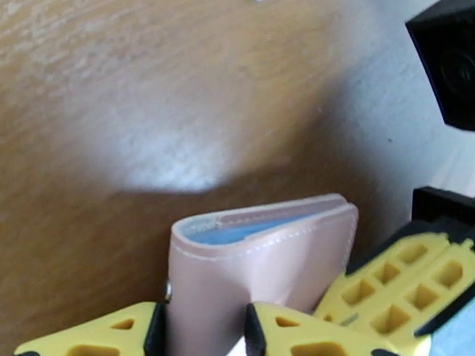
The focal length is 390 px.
Let me know the depth of the card holder @ x=263, y=263. Answer in a sentence.
From where the picture was taken, the card holder @ x=263, y=263 is about 8.8 centimetres away.
What lateral and vertical jog brings the TCP onto the line toward the card holder @ x=263, y=263? Answer in a sentence.
You point straight at the card holder @ x=263, y=263 after moving 1.0 centimetres to the right and 1.4 centimetres up.
